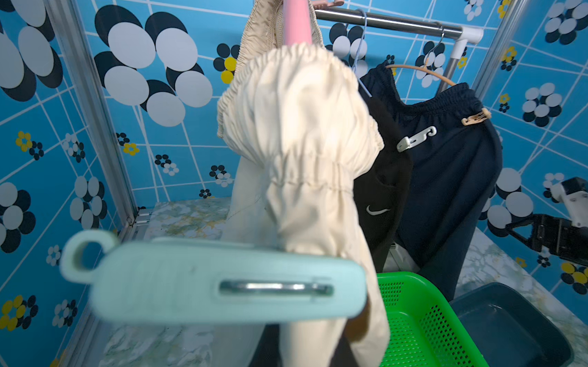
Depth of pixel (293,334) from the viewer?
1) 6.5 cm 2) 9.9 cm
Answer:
1)
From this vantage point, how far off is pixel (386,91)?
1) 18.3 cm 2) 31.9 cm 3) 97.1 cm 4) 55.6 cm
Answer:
4)
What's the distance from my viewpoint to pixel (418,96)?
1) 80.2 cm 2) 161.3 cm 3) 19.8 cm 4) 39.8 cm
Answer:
1)
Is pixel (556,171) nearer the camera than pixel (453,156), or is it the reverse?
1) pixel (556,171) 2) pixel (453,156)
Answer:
2)
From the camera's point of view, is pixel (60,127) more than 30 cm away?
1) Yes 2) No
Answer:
1)
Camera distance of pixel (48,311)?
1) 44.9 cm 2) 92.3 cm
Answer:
1)
